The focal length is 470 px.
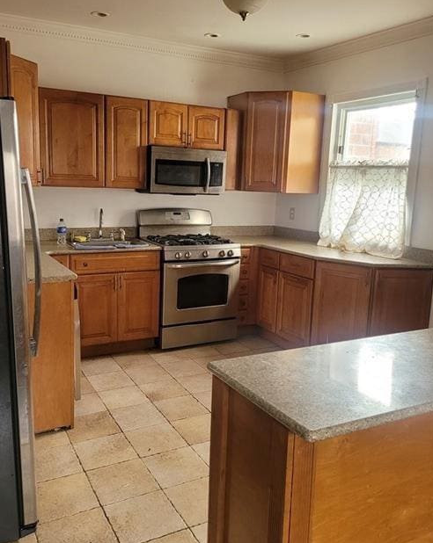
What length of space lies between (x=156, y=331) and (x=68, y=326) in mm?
1480

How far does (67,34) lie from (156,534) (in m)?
3.63

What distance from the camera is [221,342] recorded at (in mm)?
4404

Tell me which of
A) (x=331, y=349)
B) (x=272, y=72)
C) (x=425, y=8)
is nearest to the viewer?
(x=331, y=349)

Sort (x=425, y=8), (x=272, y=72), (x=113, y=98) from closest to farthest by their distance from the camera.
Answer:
(x=425, y=8) < (x=113, y=98) < (x=272, y=72)

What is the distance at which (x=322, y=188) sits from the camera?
4.50 m

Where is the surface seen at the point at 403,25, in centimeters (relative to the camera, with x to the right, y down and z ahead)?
(140, -185, 352)

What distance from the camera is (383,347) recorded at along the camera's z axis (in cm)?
160

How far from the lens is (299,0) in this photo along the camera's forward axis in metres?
3.01

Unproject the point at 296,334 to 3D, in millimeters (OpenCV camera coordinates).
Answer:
(681, 536, 4125)

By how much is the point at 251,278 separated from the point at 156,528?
2.68 metres

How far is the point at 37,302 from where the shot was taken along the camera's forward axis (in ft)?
6.41

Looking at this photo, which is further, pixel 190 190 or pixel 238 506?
pixel 190 190

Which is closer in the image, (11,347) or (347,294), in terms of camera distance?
(11,347)

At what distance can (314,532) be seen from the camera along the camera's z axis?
118 cm

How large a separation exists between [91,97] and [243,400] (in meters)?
3.15

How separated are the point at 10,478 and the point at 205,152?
122 inches

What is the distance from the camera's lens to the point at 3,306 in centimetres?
171

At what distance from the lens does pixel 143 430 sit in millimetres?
2829

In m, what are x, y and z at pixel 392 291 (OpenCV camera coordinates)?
(1.28, 0.14, 3.52)

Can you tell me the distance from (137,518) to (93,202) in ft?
9.04

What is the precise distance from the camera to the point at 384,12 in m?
3.24

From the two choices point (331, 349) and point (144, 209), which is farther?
point (144, 209)
